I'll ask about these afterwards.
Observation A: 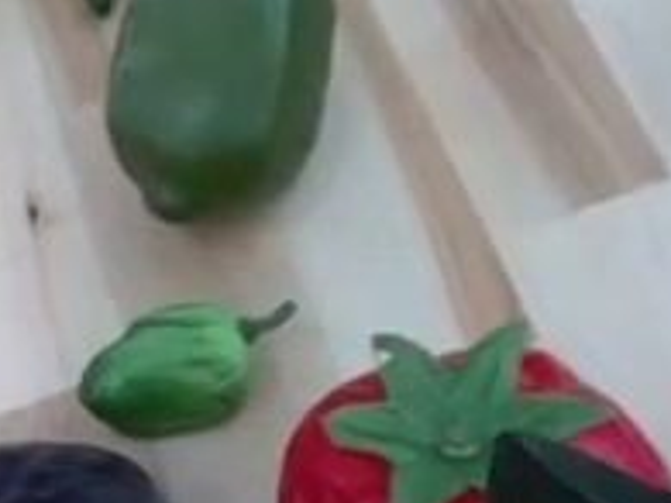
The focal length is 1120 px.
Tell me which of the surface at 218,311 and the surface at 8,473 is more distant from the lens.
surface at 218,311
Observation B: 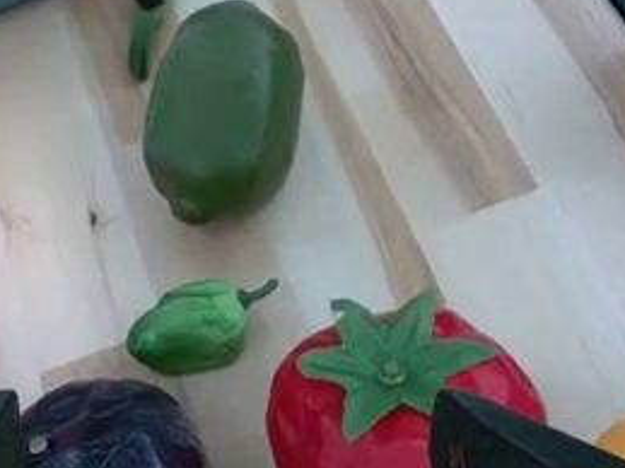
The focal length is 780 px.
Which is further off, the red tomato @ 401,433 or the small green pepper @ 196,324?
small green pepper
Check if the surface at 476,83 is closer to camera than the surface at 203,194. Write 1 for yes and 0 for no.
0
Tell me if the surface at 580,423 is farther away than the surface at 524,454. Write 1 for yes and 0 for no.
1
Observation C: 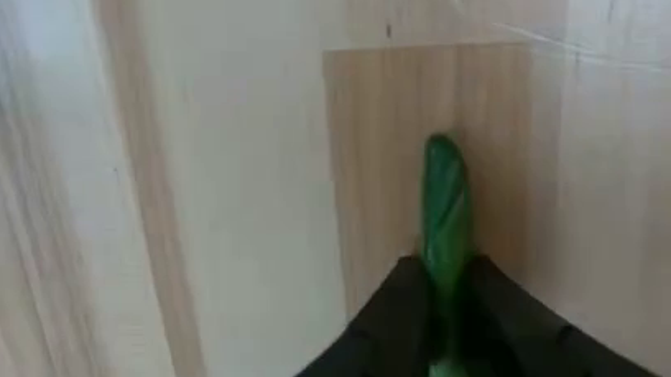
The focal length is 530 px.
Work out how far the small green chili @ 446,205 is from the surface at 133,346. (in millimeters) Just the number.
84
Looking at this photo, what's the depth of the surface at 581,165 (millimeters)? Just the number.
95
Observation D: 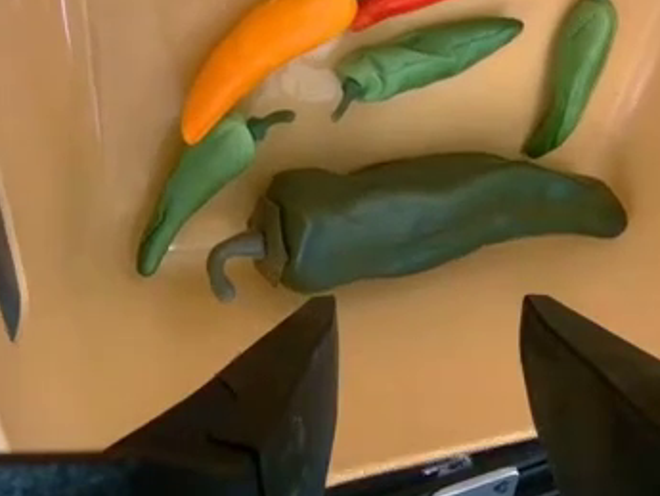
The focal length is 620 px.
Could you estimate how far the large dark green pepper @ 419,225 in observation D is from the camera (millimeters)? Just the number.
177
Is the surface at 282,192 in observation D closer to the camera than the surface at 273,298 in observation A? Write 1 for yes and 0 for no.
1
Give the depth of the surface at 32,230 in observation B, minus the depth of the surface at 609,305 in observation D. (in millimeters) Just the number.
69
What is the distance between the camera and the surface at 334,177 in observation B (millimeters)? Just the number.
280
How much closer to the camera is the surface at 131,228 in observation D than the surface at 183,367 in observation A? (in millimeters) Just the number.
59
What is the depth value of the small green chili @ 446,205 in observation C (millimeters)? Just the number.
98
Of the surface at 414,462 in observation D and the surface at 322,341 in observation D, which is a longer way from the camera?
surface at 414,462 in observation D
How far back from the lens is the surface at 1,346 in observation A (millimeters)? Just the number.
262
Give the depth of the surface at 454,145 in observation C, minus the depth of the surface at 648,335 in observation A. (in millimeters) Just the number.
-162
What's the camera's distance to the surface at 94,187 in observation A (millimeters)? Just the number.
279
